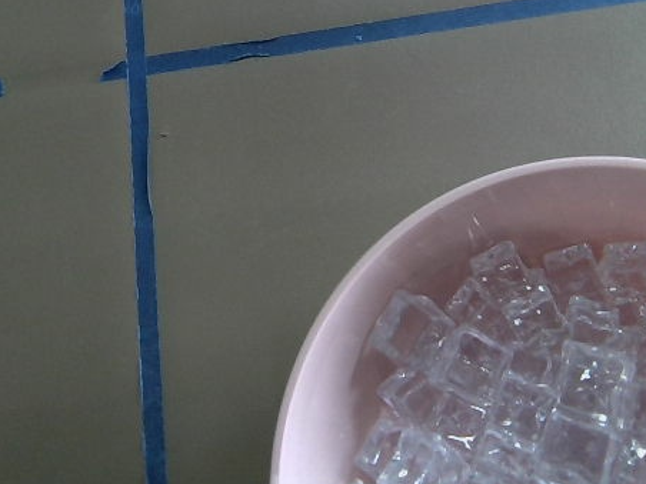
Measured side to side, is the ice at (412, 327) larger than 3.6 centimeters? Answer yes or no. No
